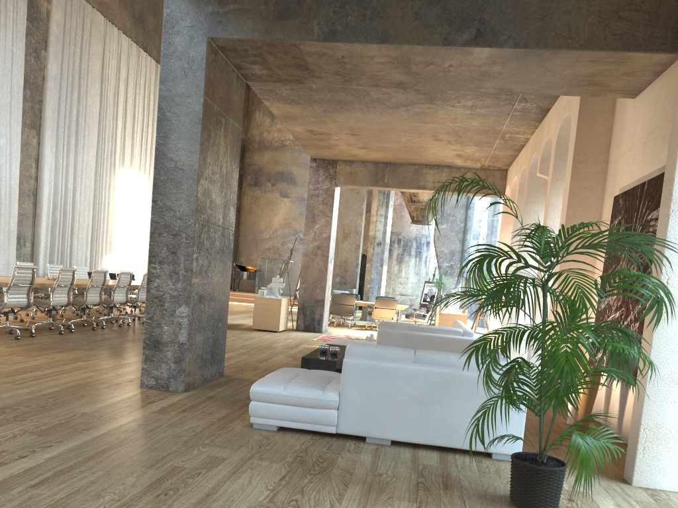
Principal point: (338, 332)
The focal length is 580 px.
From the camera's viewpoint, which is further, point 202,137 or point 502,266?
point 502,266

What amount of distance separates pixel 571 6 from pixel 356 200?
15069 millimetres

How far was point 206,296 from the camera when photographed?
5.87m

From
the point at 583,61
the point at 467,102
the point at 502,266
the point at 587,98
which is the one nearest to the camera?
the point at 583,61

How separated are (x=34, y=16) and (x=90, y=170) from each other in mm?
4340

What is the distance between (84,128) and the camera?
17567mm

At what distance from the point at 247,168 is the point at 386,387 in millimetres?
25260

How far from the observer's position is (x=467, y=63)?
5.31m

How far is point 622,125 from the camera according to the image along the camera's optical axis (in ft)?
20.0

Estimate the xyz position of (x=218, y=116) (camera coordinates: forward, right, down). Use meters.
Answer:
(5.70, -1.18, -2.11)

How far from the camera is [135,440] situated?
390cm

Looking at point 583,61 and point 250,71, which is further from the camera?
point 250,71

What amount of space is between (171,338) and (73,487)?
8.65ft

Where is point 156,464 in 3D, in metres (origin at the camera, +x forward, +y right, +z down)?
(3.47, -1.09, 0.78)

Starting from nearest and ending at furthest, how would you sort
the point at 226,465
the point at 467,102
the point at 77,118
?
the point at 226,465 → the point at 467,102 → the point at 77,118

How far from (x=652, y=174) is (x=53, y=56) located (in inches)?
639

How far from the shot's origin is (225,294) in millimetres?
6412

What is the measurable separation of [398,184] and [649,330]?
938 centimetres

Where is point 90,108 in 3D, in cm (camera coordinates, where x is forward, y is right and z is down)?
(1774, -758, -683)

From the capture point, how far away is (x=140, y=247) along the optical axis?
2173cm

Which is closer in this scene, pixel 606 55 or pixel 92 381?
pixel 606 55

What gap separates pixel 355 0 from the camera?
199 inches

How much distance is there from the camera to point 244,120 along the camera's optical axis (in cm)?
2827
